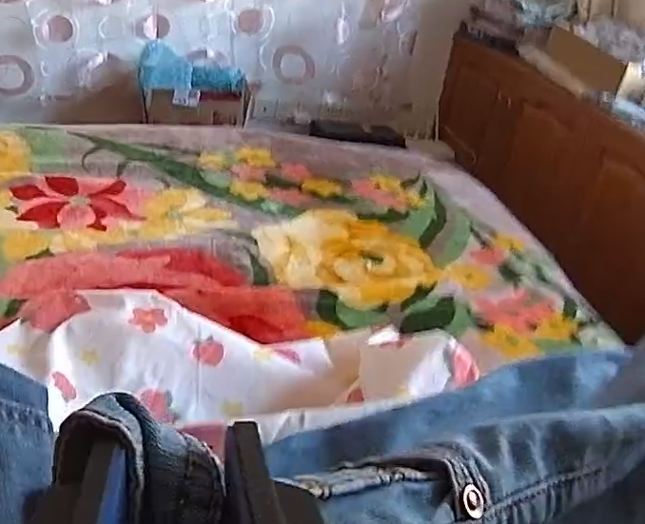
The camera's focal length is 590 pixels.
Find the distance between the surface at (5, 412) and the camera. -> I'd estimate 17.4 cm.
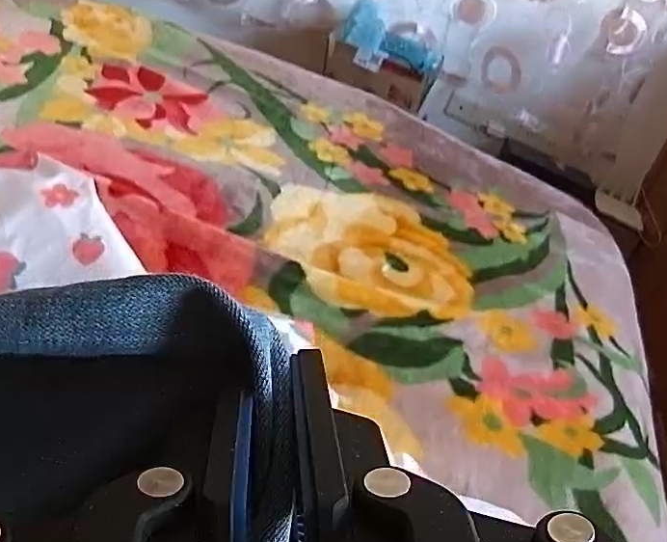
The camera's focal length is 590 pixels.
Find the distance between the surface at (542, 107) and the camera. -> I'd estimate 174.4 cm.
